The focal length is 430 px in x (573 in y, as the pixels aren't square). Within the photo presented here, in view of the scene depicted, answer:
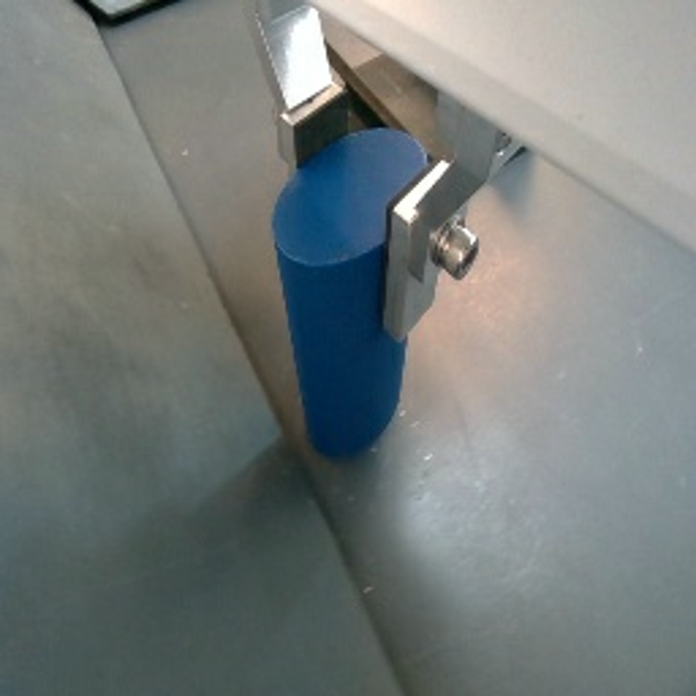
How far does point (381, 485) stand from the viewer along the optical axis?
19.2cm

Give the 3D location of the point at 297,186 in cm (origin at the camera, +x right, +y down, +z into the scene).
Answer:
(-1.3, -3.8, 13.1)

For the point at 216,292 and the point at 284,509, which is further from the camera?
the point at 216,292

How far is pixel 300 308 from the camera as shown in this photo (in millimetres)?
131

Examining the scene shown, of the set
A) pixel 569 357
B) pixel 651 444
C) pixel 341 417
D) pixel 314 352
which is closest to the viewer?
pixel 314 352

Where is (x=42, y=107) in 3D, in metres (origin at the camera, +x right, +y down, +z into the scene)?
(-0.162, -0.098, 0.229)

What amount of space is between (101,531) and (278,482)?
2.68 inches

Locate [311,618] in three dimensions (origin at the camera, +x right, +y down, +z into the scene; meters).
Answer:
(-0.010, 0.070, 0.145)

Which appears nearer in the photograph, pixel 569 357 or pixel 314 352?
pixel 314 352

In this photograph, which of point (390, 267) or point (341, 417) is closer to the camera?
point (390, 267)

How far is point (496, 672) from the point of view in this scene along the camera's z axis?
15.9 cm

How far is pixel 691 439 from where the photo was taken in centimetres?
19.5

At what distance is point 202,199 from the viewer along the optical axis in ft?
0.900

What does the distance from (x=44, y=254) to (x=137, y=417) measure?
67mm

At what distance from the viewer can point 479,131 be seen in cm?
10.4

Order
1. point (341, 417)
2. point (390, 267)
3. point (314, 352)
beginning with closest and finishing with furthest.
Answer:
point (390, 267) → point (314, 352) → point (341, 417)

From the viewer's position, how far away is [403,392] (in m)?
0.211

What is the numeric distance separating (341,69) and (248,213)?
3.75 inches

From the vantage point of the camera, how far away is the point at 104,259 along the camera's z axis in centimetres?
18.6

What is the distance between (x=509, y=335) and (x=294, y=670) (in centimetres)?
16.0

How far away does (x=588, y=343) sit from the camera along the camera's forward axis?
0.219m

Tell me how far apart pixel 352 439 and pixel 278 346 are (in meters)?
0.063
